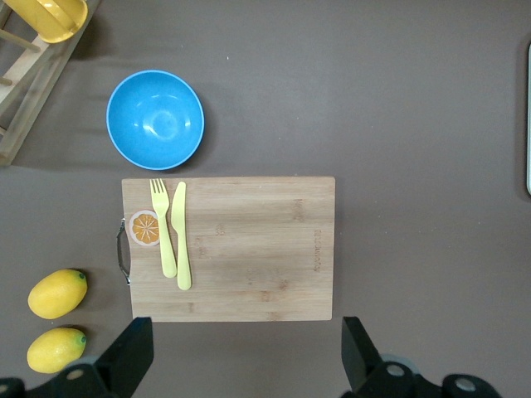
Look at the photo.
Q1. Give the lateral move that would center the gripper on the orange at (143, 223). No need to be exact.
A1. left: 184 millimetres

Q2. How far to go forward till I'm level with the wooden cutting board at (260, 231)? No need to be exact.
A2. 341 millimetres

